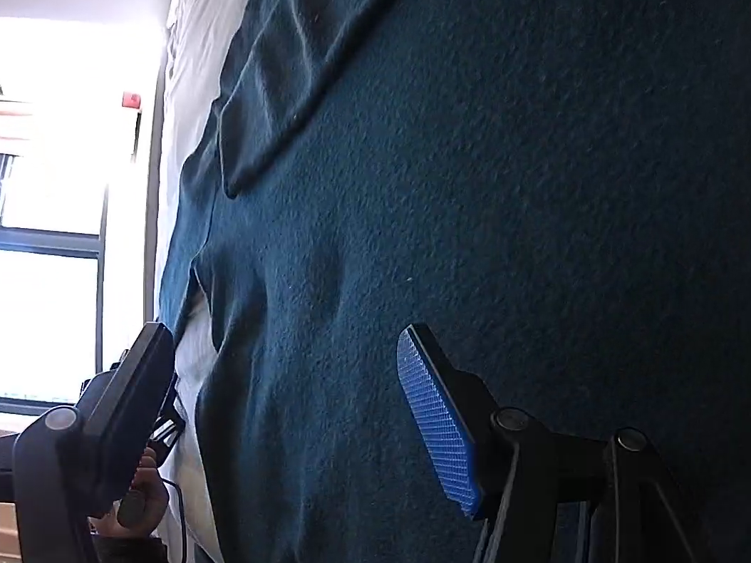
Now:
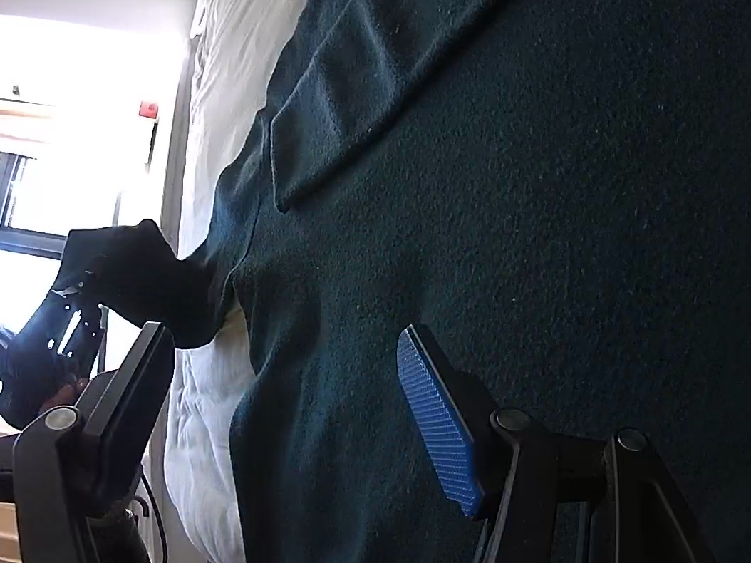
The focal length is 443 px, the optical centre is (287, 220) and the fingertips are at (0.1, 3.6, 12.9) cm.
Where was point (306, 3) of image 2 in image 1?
out of view
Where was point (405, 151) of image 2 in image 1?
[324, 136]
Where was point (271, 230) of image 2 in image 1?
[225, 215]
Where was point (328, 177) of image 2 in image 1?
[266, 163]
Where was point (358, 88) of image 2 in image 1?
[288, 75]
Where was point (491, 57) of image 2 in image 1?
[391, 39]
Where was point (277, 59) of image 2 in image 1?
[228, 49]
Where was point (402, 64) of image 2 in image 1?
[318, 51]
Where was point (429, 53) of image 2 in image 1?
[338, 39]
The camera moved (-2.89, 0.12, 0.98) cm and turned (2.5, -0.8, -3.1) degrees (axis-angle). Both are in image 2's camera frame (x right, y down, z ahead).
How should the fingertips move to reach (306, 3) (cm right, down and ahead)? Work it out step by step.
In image 1: out of view, so can't triangulate
Depth by eye ≈ 29.8 cm
Right of the camera ≈ 1.3 cm
Down from the camera ≈ -16.0 cm
Offset = (right, down, depth) − fingertips = (1.3, -16.0, 29.8) − (0.1, 3.6, 12.9) = (1.2, -19.6, 16.9) cm
Would closing now pinch that exact spot? no
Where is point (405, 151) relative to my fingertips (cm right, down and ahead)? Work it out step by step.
In image 1: (324, 136)
Lens distortion: small
With the camera's turn undone = (324, 136) rotated by (-2.5, 0.8, 3.1) degrees = (334, 158)
Shift in x = 334 − 405 = -71 px
Pixels from centre = 334 − 287 = 47 px
Depth = (focal length × move right − pixels from centre × move ahead) / shift = (443 × (-2.89) − 47 × 0.98) / (-71) = (-1280.27 − 46.06) / (-71) = -1326.33 / (-71) = 18.7 cm
Right of the camera = (x − centre x) × depth / focal length = (405 − 287) × 18.7 / 443 = 5.0 cm
Down from the camera = (y − centre y) × depth / focal length = (151 − 220) × 18.7 / 443 = -2.9 cm
Offset = (right, down, depth) − fingertips = (5.0, -2.9, 18.7) − (0.1, 3.6, 12.9) = (4.9, -6.5, 5.8) cm
Would closing now pinch that exact spot? no
